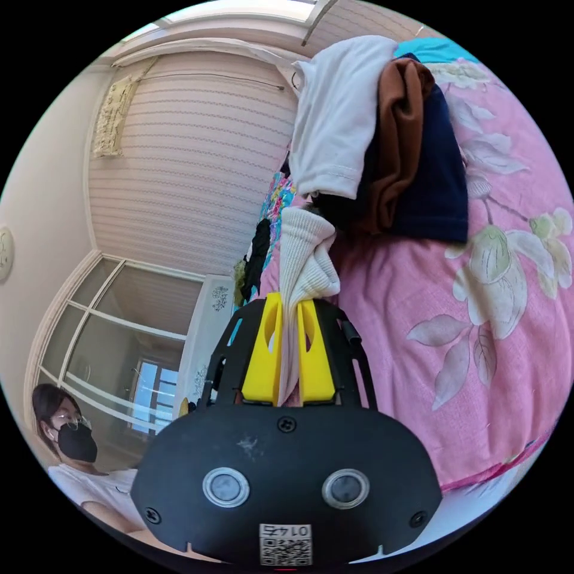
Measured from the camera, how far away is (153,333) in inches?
63.65

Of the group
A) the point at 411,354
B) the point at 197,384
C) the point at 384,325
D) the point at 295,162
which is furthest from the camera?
the point at 197,384

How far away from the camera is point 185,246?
6.889 feet

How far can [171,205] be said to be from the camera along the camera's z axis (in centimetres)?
166.9

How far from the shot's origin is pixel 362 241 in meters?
0.263

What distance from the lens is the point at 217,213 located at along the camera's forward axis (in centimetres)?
186.3

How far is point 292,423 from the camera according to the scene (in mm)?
45

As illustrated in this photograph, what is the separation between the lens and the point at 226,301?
2.215 meters

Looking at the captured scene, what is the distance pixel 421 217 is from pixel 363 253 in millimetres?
119

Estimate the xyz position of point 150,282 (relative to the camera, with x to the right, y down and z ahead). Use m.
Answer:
(-2.282, -0.161, 2.301)

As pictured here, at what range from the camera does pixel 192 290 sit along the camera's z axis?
257.2 cm

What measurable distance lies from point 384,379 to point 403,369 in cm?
3.1

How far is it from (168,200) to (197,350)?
6.083ft

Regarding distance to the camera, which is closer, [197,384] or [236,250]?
[197,384]

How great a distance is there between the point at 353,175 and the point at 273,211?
1134 millimetres

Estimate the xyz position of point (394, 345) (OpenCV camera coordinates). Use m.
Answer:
(0.132, 0.065, 0.173)

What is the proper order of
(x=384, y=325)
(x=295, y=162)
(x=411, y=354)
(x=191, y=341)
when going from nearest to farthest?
(x=411, y=354) < (x=384, y=325) < (x=295, y=162) < (x=191, y=341)

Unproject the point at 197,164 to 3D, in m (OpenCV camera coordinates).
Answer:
(-0.989, -1.431, 1.404)

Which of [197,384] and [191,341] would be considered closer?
[197,384]

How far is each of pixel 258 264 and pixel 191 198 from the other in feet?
4.788

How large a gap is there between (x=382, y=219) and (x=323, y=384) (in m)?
0.192

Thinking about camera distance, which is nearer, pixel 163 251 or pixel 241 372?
pixel 241 372

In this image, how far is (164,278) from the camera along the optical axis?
91.38 inches
